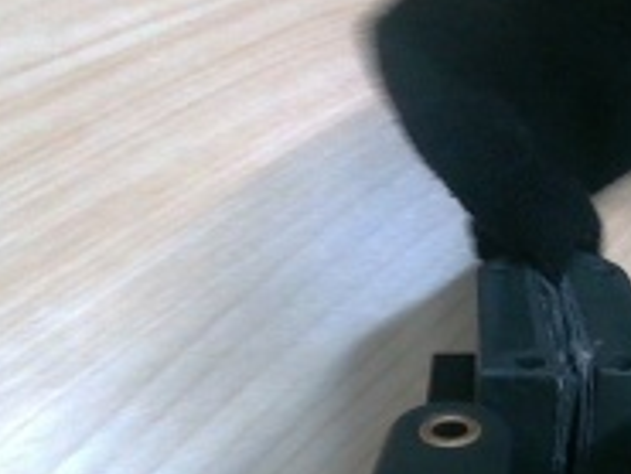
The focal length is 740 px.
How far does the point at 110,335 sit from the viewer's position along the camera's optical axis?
0.175m

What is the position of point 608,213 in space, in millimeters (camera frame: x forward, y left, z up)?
(193, -80, 7)

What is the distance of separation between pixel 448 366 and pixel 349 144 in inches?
4.66

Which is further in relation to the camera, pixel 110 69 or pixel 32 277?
pixel 110 69

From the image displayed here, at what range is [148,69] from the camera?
0.220m

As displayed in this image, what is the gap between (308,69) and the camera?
222 millimetres

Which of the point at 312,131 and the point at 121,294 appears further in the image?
the point at 312,131

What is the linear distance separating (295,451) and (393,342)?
3.4 centimetres

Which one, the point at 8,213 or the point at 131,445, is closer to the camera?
the point at 131,445

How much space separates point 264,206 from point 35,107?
0.214 feet

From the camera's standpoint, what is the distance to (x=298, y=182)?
0.199 m

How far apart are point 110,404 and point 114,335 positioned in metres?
0.016

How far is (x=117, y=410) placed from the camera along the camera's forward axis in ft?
0.542

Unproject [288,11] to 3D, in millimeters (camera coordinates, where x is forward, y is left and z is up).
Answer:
(235, 7, 67)

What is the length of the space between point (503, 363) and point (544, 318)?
14 millimetres

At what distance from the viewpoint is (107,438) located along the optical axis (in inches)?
6.37

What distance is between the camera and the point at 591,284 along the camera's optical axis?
100mm

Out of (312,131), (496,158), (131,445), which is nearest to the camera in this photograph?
(496,158)

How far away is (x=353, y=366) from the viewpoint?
17.0 cm

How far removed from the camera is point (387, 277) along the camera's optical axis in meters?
0.183

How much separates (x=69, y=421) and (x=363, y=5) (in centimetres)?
14.8

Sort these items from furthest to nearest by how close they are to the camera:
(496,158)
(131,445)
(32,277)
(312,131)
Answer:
(312,131) > (32,277) > (131,445) > (496,158)

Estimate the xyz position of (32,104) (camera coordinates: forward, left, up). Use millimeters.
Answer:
(212, 71, 34)
